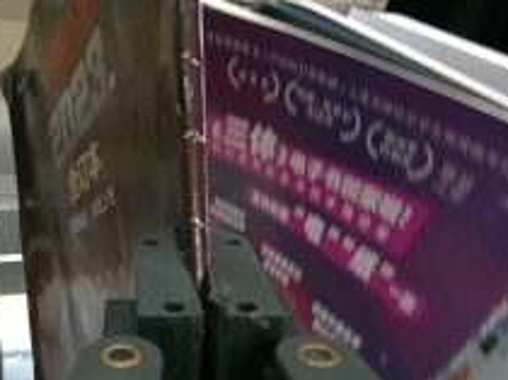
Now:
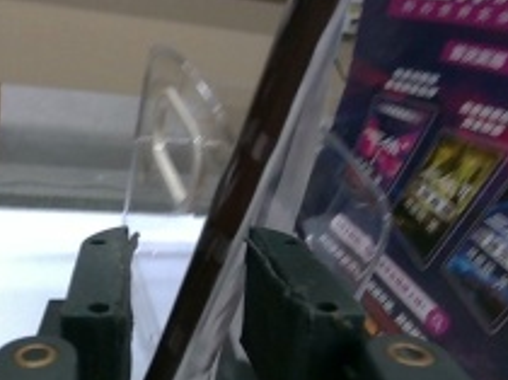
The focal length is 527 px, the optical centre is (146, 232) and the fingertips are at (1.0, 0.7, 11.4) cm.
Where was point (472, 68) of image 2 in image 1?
[267, 215]
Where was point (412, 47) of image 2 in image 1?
[224, 182]
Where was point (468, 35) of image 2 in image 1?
[261, 184]
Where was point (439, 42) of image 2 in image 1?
[242, 183]
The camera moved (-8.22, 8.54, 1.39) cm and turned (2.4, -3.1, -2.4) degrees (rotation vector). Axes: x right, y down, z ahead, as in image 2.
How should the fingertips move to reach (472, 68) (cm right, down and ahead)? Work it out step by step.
Match in image 1: (267, 215)
Lens distortion: small
With the camera's turn undone = (267, 215) rotated by (-2.4, 3.1, 2.4) degrees = (298, 243)
Parallax in y = 243 - 68 = 175 px
Pixels from centre = 243 - 232 = 11 px
Depth = (focal length × move down - pixels from centre × move ahead) / parallax = (527 × 8.54 - 11 × 1.39) / 175 = (4500.58 - 15.29) / 175 = 4485.29 / 175 = 25.6 cm
Right of the camera ≈ 16.0 cm
Down from the camera ≈ -8.1 cm
Offset = (right, down, depth) - fingertips = (16.0, -8.1, 25.6) - (1.0, 0.7, 11.4) = (15.0, -8.8, 14.2) cm
Between the fingers? no
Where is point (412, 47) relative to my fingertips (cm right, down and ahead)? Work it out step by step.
Match in image 1: (224, 182)
Lens distortion: small
With the camera's turn undone = (224, 182) rotated by (-2.4, 3.1, 2.4) degrees = (255, 208)
Parallax in y = 208 - 47 = 161 px
Pixels from centre = 208 - 232 = -24 px
Depth = (focal length × move down - pixels from centre × move ahead) / parallax = (527 × 8.54 - (-24) × 1.39) / 161 = (4500.58 - (-33.36)) / 161 = 4533.94 / 161 = 28.2 cm
Right of the camera ≈ 14.4 cm
Down from the camera ≈ -10.0 cm
Offset = (right, down, depth) - fingertips = (14.4, -10.0, 28.2) - (1.0, 0.7, 11.4) = (13.4, -10.7, 16.8) cm
Between the fingers? no
